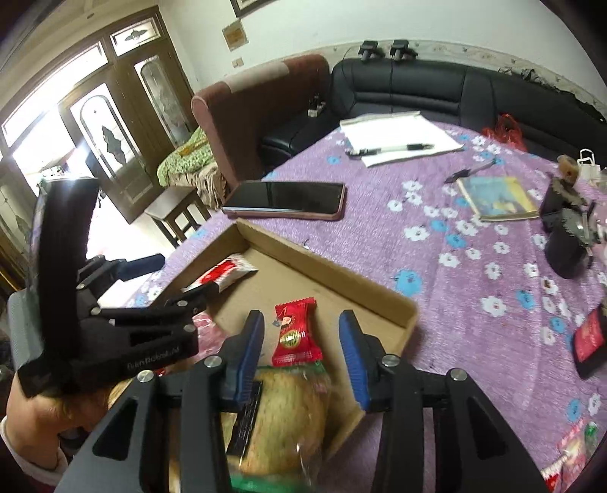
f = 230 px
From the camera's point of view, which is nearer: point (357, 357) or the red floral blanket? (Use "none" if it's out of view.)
none
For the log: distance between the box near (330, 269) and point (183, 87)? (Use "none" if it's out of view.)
133.1 in
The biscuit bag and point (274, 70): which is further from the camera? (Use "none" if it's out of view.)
point (274, 70)
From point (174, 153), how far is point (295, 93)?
61.6 in
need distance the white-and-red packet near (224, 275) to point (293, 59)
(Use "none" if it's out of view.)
61.6 in
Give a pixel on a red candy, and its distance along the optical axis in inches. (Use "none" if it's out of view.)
(296, 333), 6.0 in
